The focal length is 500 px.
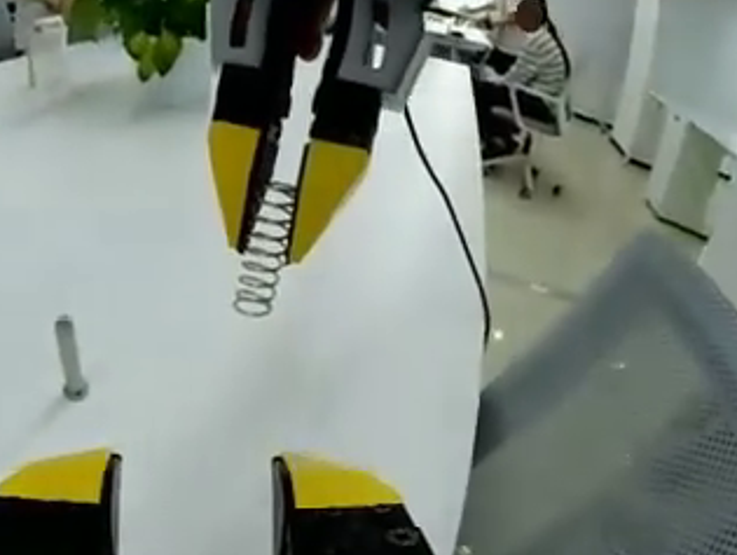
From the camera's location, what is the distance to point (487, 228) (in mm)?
2562

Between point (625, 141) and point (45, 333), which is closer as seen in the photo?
point (45, 333)

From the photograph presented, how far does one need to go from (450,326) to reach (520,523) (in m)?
0.177

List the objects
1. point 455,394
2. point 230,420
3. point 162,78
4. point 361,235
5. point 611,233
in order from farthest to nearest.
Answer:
point 611,233 > point 162,78 > point 361,235 > point 455,394 > point 230,420

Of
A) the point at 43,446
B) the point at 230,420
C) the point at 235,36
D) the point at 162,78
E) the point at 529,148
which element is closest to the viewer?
the point at 235,36

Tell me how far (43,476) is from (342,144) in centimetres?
13.6

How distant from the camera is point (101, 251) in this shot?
0.390 metres

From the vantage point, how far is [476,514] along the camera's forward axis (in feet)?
0.992

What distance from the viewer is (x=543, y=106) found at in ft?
9.371

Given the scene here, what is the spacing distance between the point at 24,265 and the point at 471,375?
379 millimetres

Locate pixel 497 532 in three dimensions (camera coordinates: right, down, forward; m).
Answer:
(0.095, 0.162, 0.286)

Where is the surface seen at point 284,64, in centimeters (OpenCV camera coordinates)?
(-2.8, -8.0, 17.2)

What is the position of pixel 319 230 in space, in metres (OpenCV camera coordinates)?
(-0.017, -0.016, 0.174)

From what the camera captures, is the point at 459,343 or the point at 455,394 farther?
the point at 459,343

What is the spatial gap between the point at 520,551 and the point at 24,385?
0.334 metres

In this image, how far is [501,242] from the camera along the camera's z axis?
247.4cm

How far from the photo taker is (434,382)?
1.161ft

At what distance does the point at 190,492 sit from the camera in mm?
238

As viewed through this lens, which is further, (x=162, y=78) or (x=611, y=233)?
(x=611, y=233)

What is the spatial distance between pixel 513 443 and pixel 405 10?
281 millimetres

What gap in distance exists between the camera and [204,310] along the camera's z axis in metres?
0.361

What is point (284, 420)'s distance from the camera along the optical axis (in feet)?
0.971

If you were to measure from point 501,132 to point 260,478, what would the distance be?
3.288 meters
